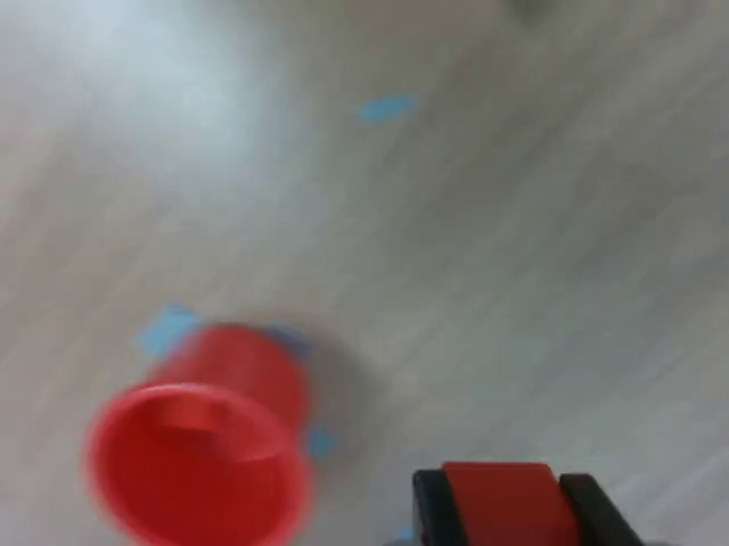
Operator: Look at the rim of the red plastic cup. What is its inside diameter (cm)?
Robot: 8
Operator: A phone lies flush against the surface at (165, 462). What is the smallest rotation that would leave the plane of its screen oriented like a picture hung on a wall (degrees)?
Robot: 4
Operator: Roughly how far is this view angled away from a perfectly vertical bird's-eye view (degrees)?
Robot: 22
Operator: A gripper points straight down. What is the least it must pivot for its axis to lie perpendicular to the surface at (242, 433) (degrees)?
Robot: 9
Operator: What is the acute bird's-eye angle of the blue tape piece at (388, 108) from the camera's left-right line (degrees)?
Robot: 12
